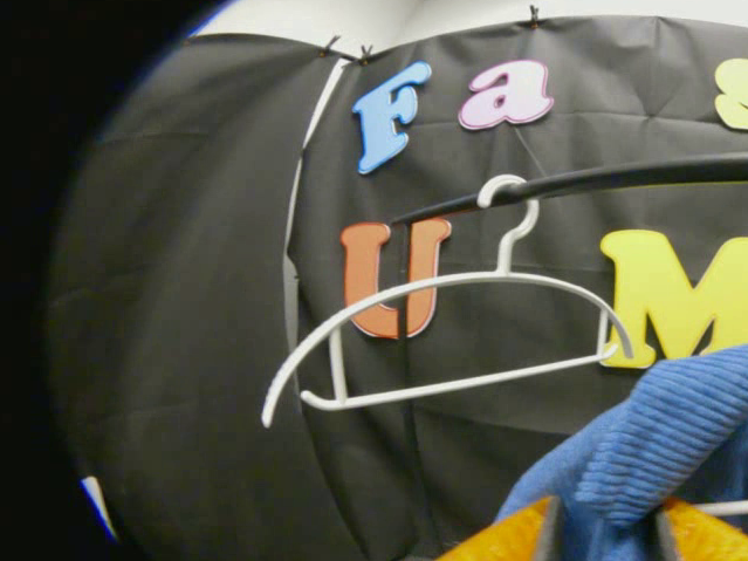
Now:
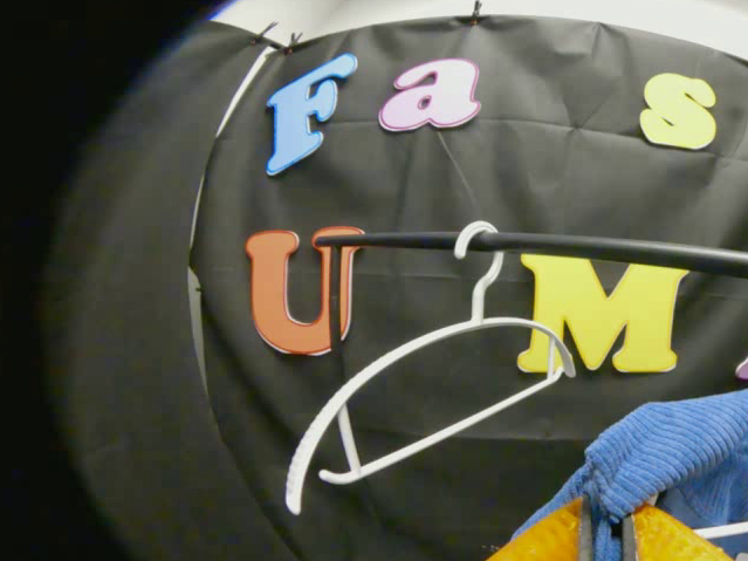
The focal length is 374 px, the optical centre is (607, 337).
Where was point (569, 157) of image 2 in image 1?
[646, 145]
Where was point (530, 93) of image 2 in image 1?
[601, 86]
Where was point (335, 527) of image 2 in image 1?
[402, 513]
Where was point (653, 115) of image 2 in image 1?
[729, 100]
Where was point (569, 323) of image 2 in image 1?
[652, 317]
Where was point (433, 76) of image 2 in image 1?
[505, 77]
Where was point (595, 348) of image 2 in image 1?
[680, 346]
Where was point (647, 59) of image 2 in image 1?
[713, 47]
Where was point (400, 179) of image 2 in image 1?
[483, 173]
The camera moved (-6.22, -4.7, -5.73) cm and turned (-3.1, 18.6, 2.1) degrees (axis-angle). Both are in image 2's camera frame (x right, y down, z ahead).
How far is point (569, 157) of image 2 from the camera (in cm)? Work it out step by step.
In image 1: (646, 145)
Lens distortion: too large to triangulate
Estimated depth ≈ 62.9 cm
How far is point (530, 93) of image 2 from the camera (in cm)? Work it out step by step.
In image 1: (601, 86)
Lens distortion: too large to triangulate
Estimated depth ≈ 57.6 cm
